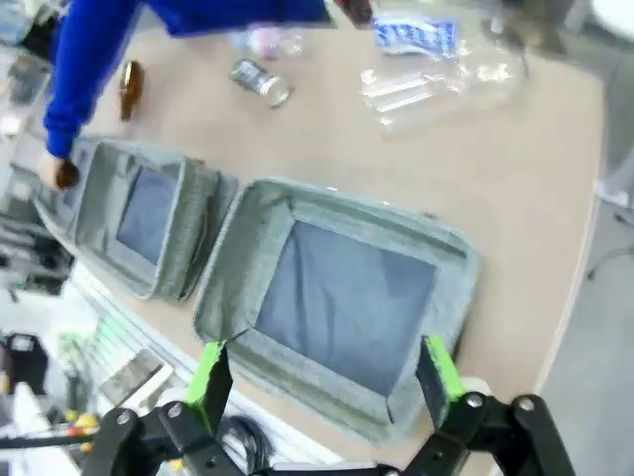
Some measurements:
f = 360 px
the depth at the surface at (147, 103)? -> About 0.729 metres from the camera.
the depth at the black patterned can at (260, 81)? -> About 0.522 metres from the camera.
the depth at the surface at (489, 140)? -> About 0.403 metres from the camera.
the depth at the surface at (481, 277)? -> About 0.378 metres from the camera.
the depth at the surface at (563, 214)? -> About 0.350 metres from the camera.
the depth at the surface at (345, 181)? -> About 0.474 metres from the camera.
